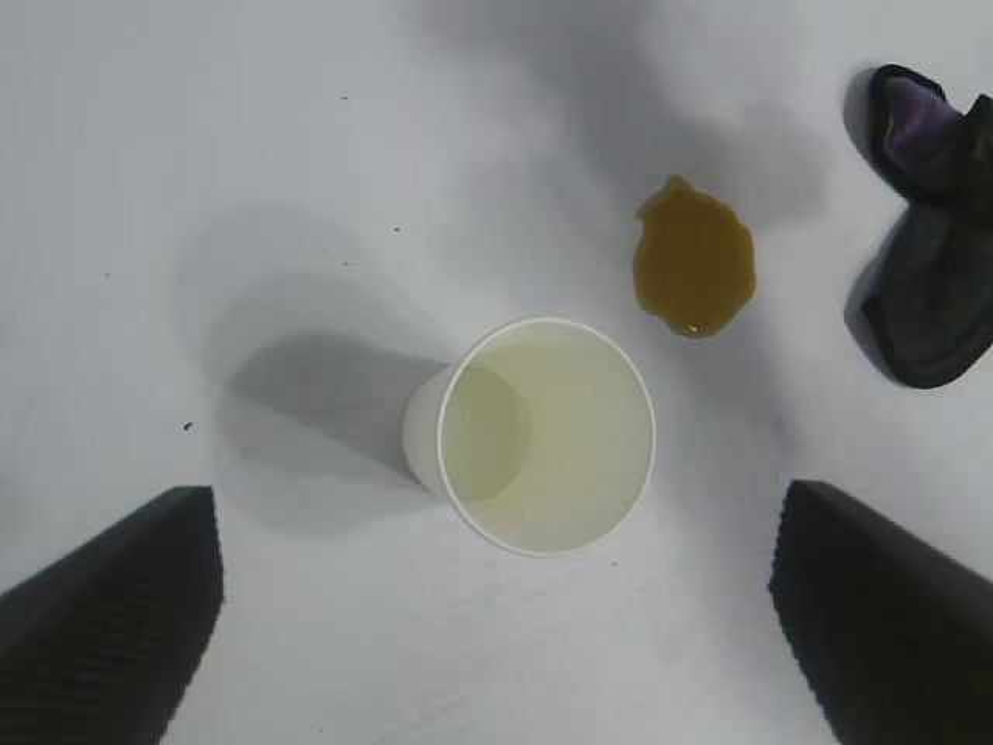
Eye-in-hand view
Excluding the object nearer the left edge of the view, which one remains, the cup or the stain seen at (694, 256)?
the stain

If you cropped inward from the right edge of this photo, which would be cut off first, the cup or the stain?
the stain

